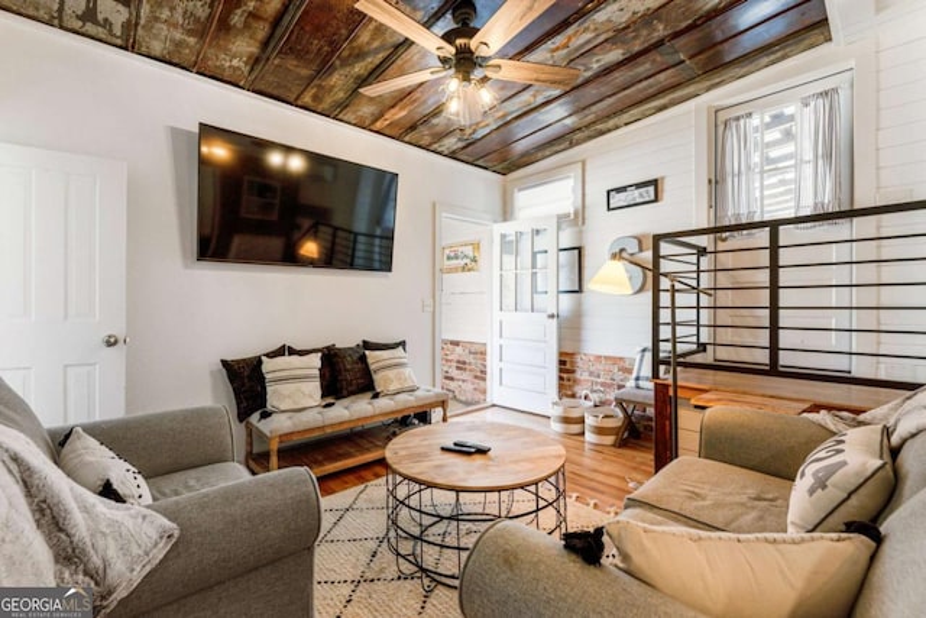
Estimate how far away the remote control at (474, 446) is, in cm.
196.3
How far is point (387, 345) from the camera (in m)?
3.559
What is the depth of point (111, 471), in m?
1.225
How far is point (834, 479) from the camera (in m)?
1.062
